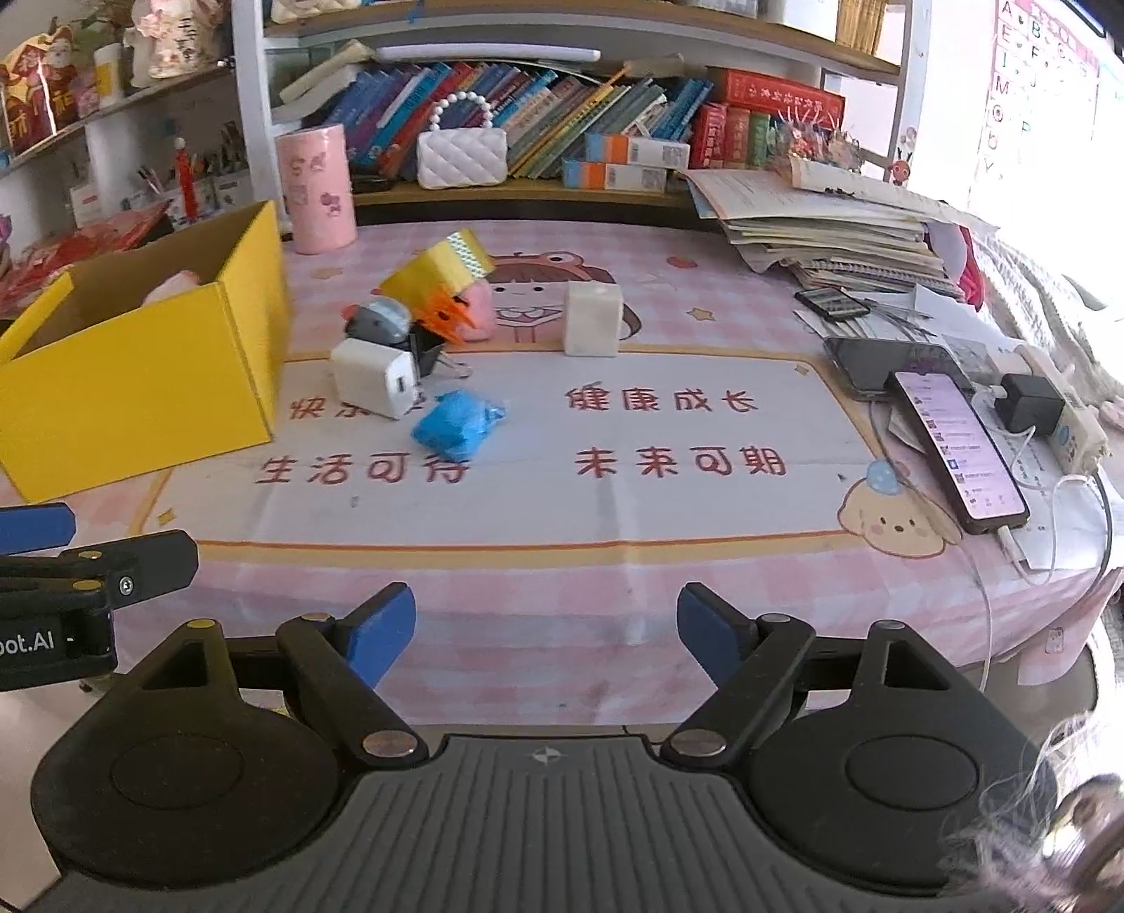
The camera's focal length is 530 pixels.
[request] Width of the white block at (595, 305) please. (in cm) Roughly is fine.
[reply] Roughly 4 centimeters
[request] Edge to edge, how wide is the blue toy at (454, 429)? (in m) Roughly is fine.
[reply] Roughly 0.04 meters
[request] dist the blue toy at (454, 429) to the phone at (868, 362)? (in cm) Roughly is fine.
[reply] Roughly 35 centimeters
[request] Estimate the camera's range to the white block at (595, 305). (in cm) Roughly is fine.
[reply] Roughly 37 centimeters
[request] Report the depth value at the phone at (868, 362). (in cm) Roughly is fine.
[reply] Roughly 38 centimeters
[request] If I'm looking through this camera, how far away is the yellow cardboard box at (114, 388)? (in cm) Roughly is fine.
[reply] Roughly 25 centimeters
